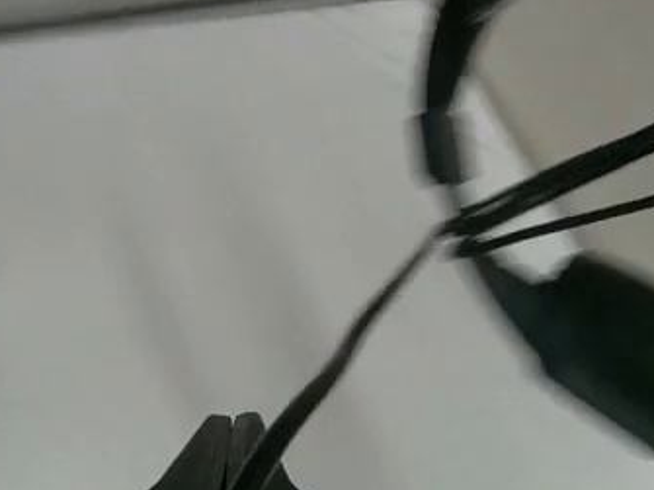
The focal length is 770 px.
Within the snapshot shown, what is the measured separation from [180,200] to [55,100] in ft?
0.464

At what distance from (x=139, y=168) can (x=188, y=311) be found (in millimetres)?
137

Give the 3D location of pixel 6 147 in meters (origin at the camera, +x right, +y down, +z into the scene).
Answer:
(-0.258, -0.079, 0.614)

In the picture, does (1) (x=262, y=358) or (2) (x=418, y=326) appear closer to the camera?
(1) (x=262, y=358)

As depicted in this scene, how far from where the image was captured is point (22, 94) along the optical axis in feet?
2.122

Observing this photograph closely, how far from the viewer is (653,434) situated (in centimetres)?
23.9

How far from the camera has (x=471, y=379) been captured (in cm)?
61.7

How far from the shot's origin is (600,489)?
59.7cm

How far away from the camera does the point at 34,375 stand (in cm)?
51.6

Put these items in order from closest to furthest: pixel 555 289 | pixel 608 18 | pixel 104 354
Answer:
1. pixel 555 289
2. pixel 104 354
3. pixel 608 18

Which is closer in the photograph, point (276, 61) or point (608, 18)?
point (608, 18)

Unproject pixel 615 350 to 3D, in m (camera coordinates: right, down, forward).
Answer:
(0.087, 0.032, 0.238)

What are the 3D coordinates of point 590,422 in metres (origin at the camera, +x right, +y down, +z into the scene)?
(0.211, 0.144, 0.627)

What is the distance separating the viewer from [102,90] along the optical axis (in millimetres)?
674

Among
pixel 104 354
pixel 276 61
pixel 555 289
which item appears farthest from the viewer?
pixel 276 61

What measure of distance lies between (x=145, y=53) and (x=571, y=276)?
55.0 cm

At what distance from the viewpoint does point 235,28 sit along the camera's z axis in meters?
0.762

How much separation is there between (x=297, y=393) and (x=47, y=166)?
0.271 meters

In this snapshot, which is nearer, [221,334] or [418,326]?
[221,334]

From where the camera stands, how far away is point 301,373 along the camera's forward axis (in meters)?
0.577

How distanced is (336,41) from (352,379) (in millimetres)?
364

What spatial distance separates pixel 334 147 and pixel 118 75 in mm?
203

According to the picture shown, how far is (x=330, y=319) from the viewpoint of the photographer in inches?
24.05
